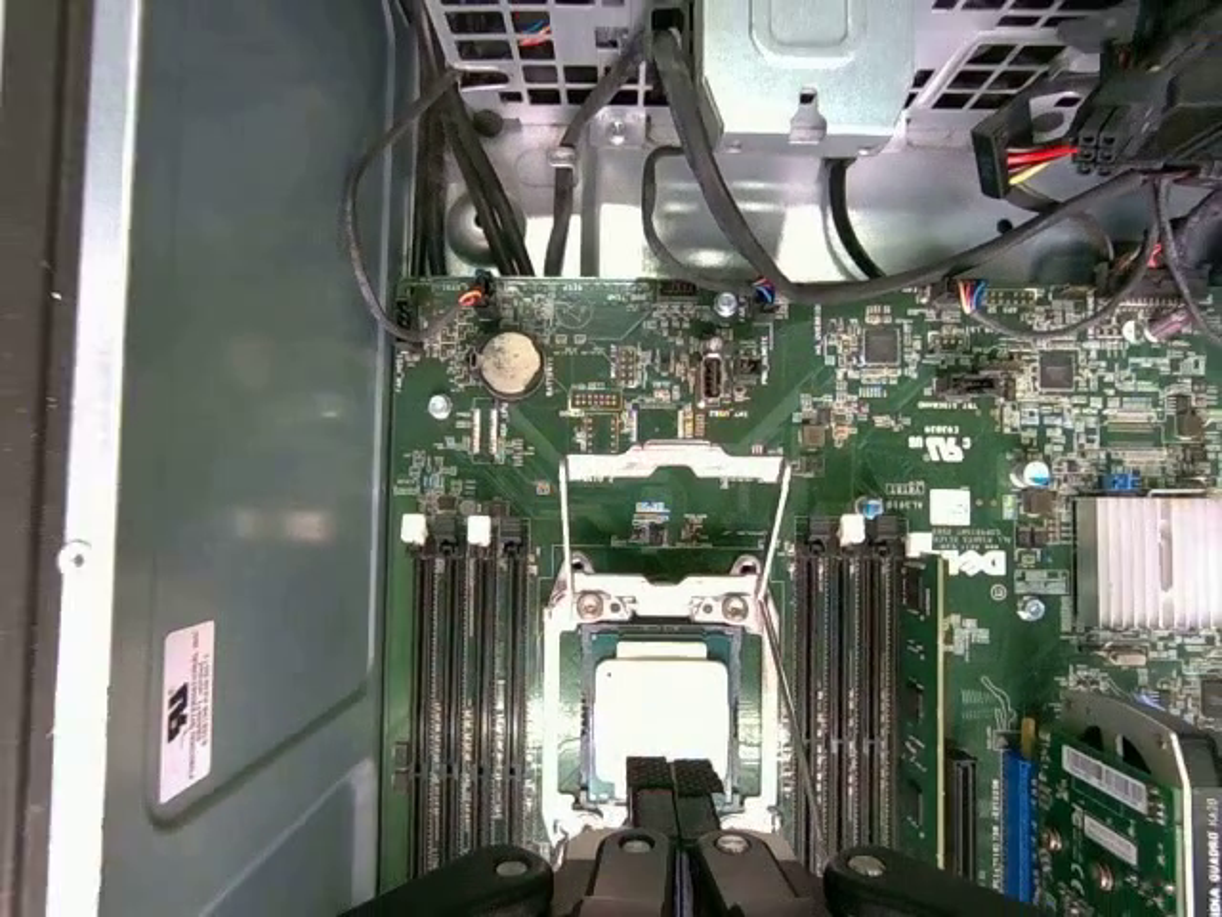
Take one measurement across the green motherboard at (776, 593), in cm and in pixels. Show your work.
True size ≈ 22.9 cm
Edge pixels: (389, 579), (1108, 605)
Apparent size = √((1108 - 389)² + (605 - 579)²) = 719 px
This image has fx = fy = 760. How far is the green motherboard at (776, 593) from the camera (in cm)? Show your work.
Depth = focal length · true size / apparent size = 760 · 22.9 / 719 = 24.2 cm
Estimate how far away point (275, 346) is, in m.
0.169
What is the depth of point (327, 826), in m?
0.213
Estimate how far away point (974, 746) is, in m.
0.245
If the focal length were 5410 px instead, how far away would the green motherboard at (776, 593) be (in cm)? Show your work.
Depth = focal length · true size / apparent size = 5410 · 22.9 / 719 = 172.3 cm
